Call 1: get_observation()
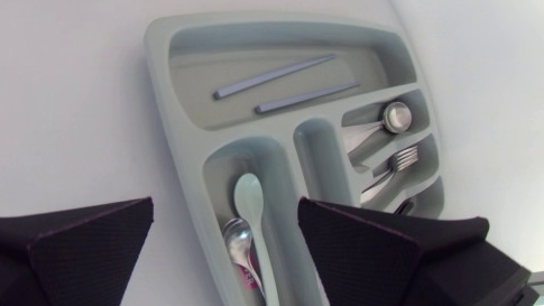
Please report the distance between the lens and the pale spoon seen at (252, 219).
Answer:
About 183 mm.
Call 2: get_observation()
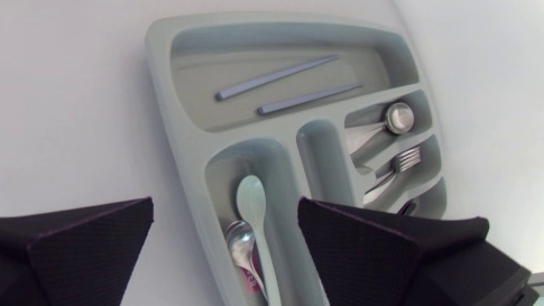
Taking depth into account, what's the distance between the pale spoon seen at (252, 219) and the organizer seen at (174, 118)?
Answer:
About 92 mm.
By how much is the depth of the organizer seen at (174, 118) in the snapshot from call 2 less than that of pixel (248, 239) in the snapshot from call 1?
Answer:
45 mm.
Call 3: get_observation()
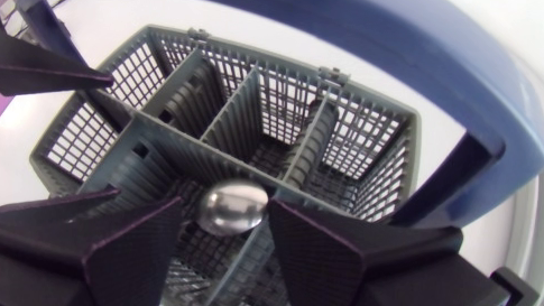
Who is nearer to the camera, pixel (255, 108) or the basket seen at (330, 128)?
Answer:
The basket seen at (330, 128).
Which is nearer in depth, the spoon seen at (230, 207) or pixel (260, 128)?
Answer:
The spoon seen at (230, 207).
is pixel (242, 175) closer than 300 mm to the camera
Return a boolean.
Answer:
True
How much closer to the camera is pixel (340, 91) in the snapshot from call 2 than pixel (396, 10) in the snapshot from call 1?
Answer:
247 mm.
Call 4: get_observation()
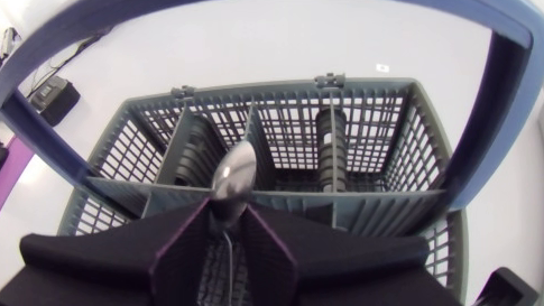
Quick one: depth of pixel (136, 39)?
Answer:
About 541 mm.
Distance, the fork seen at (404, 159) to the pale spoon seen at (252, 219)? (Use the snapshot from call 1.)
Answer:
About 240 mm.
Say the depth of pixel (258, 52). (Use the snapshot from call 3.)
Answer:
About 155 mm.
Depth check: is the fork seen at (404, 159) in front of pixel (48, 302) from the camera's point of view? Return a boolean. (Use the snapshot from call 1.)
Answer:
False
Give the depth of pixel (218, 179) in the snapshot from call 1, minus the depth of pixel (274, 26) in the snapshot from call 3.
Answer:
-169 mm.
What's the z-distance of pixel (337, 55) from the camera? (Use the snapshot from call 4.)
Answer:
About 346 mm.
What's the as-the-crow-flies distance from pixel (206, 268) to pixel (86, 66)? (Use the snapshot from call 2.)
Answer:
About 165 mm.
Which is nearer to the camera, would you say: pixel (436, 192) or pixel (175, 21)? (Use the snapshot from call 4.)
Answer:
Pixel (436, 192).
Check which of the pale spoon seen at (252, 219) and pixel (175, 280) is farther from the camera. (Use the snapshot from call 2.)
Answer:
The pale spoon seen at (252, 219).
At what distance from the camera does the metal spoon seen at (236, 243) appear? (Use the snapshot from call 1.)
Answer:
About 172 mm.
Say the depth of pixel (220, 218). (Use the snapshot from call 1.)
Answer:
About 175 mm.
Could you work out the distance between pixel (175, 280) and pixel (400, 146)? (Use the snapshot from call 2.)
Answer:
About 283 mm.
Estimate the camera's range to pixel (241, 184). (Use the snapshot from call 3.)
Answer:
About 122 mm.
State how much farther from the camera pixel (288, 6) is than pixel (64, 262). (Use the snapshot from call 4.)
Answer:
About 437 mm.
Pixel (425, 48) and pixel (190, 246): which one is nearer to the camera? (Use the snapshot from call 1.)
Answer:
Pixel (190, 246).
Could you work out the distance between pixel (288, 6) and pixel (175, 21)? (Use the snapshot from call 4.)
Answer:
About 287 mm.
